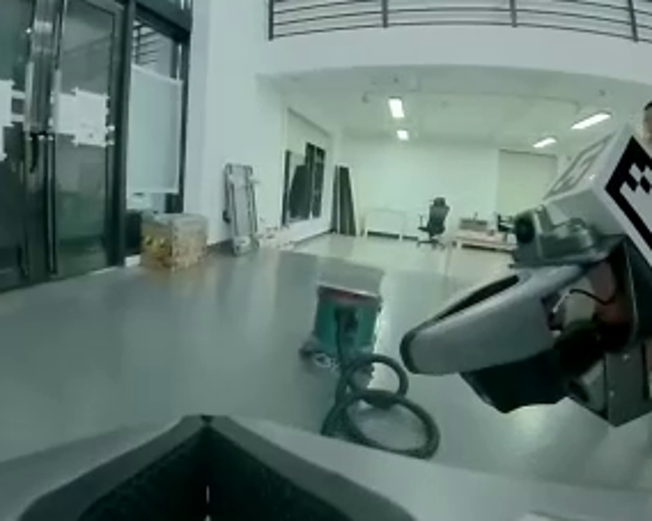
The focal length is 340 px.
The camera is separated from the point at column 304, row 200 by 742 cm.
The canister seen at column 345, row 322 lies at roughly 164 cm from the camera.
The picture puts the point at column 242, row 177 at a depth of 407 cm.
